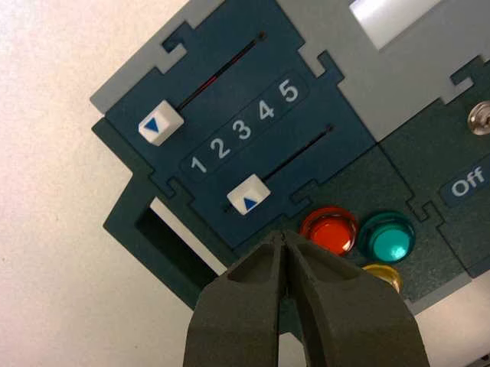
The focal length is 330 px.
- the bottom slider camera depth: 6 in
